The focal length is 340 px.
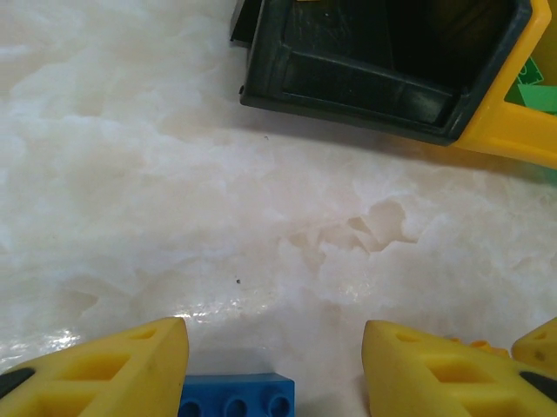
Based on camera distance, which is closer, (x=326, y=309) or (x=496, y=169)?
(x=326, y=309)

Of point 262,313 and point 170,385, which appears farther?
point 262,313

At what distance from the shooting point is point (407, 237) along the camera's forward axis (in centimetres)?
19.4

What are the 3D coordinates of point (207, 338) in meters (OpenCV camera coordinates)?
(-0.027, 0.052, 0.140)

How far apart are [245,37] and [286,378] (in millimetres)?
163

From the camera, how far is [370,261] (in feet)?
0.59

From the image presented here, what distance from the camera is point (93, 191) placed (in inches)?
5.48

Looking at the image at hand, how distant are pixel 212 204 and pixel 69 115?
0.07m

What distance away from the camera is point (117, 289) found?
13.3cm

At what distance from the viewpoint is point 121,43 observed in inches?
6.32

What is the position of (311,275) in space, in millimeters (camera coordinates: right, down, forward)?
(18, 31, 165)

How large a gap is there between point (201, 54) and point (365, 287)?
147 millimetres

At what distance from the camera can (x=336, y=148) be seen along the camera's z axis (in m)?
0.19

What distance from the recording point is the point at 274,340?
15.0 cm

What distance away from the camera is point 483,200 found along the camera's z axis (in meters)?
0.23

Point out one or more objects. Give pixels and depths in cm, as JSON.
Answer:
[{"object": "blue brick", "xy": [236, 395], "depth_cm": 11.7}]

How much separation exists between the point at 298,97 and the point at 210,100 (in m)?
0.05
